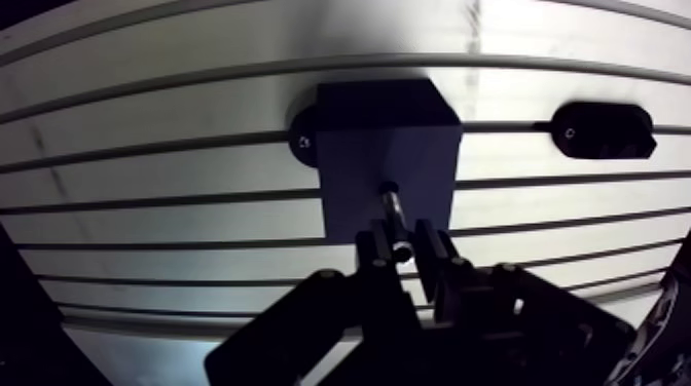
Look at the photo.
The scene depth at the low black holder near (604, 129) is 235 mm.
The camera sees the dark blue block near (386, 154) at a depth of 198 mm.
Pixel (477, 124) has a depth from the camera of 270 mm.
The direct distance between the low black holder near (604, 129) and the dark blue block near (386, 154) works out to 178 mm.
The range from the camera to pixel (101, 342) is 422 mm.
The actual distance between pixel (101, 342) and pixel (263, 34) is close to 431 mm.
Pixel (214, 187) and pixel (210, 120) are 57 mm apart.
The distance of pixel (477, 124) from pixel (632, 44) is about 146 mm.
